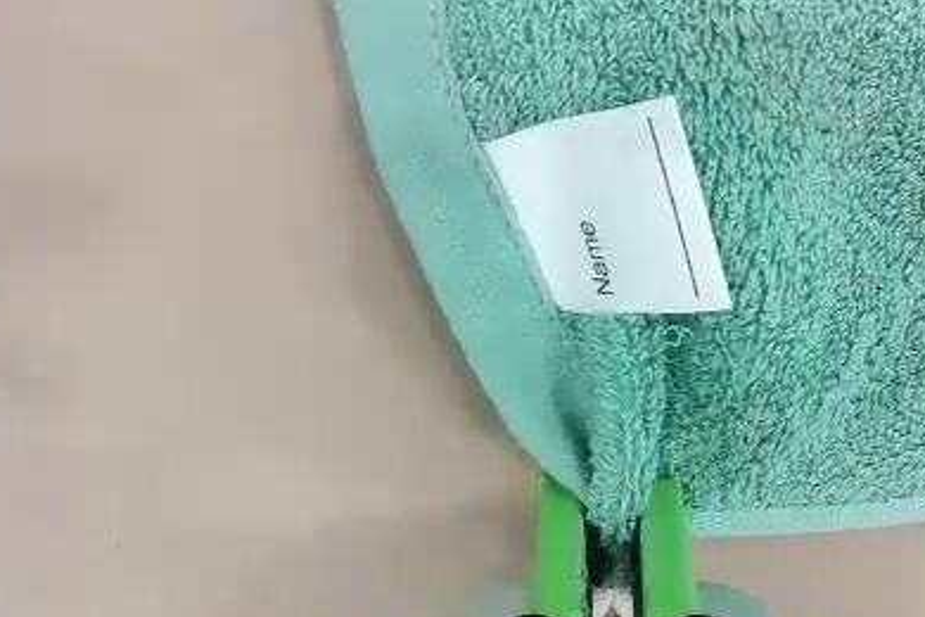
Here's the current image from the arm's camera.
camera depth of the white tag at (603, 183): 13 cm
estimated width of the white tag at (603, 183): 3 cm
